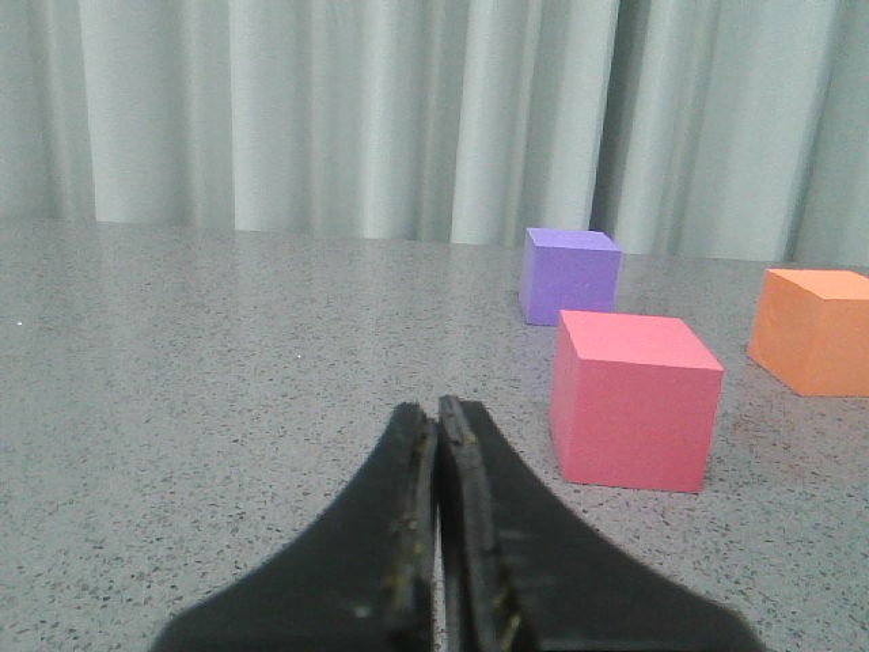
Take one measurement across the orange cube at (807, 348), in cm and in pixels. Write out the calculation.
True size ≈ 8.3 cm
Opposite edges: (807, 269), (807, 395)
Size in the image = 395 - 269 = 126 px
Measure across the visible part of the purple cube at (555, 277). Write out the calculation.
True size ≈ 6.8 cm
Opposite edges: (522, 275), (616, 281)
Size in the image = sqrt((616 - 522)^2 + (281 - 275)^2) = 94 px
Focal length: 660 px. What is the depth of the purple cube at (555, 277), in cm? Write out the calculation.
Depth = focal length * true size / size in the image = 660 * 6.8 / 94 = 47.7 cm
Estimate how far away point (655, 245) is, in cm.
73.2
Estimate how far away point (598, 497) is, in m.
0.290
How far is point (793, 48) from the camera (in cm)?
65.9
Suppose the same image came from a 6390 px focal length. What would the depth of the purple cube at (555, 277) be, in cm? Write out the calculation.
Depth = focal length * true size / size in the image = 6390 * 6.8 / 94 = 462.3 cm
